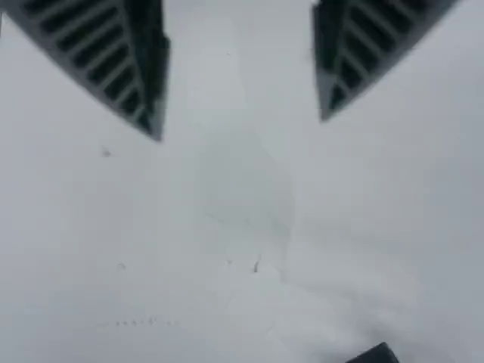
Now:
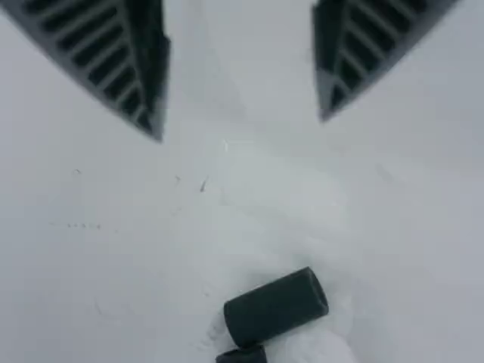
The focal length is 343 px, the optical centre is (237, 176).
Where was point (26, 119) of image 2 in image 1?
out of view
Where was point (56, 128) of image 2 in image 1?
[17, 122]
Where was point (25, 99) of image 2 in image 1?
out of view
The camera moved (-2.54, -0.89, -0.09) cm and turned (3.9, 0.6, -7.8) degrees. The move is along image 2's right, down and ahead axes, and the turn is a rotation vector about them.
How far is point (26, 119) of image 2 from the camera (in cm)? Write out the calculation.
Match in image 1: out of view, so can't triangulate
Depth ≈ 26.0 cm
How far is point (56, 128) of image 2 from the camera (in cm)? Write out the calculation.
Match in image 1: (17, 122)
Lens distortion: small
Corrected for the turn = (17, 122) rotated by (-3.9, -0.6, 7.8) degrees = (22, 116)
Shift in x = 22 - 56 = -34 px
Pixels from centre = 22 - 237 = -215 px
Depth = (focal length × move right - pixels from centre × move ahead) / shift = (343 × (-2.54) - (-215) × (-0.09)) / (-34) = (-871.22 - 19.35) / (-34) = -890.57 / (-34) = 26.2 cm
